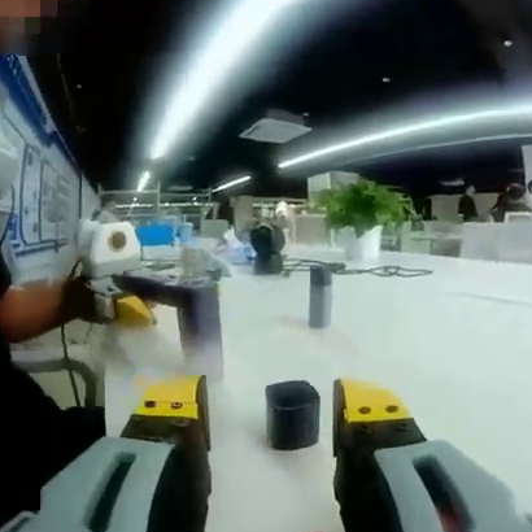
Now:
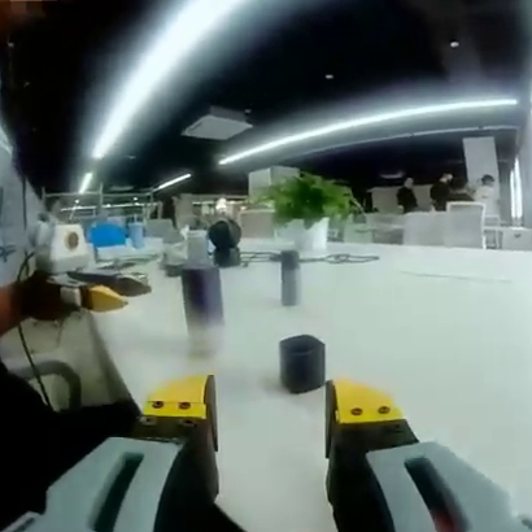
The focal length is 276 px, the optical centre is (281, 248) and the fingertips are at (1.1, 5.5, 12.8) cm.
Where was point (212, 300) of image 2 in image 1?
[205, 318]
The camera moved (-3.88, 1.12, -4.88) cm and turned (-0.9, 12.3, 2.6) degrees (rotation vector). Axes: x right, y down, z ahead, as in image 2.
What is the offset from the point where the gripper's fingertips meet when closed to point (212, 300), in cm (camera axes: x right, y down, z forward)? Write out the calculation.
In image 1: (205, 318)
Lens distortion: small
Corrected for the turn = (205, 318) rotated by (0.9, -12.3, -2.6) degrees = (140, 324)
Disparity in x = 140 - 212 = -72 px
Pixels from centre = 140 - 281 = -141 px
Depth = (focal length * move right - pixels from centre * move ahead) / disparity = (276 * (-3.88) - (-141) * (-4.88)) / (-72) = (-1070.88 - 688.08) / (-72) = -1758.96 / (-72) = 24.4 cm
Right of the camera ~ -6.3 cm
Down from the camera ~ 4.8 cm
Offset = (right, down, depth) - fingertips = (-6.3, 4.8, 24.4) - (1.1, 5.5, 12.8) = (-7.4, -0.7, 11.6) cm
If I closed now, would that point be between the fingertips? no
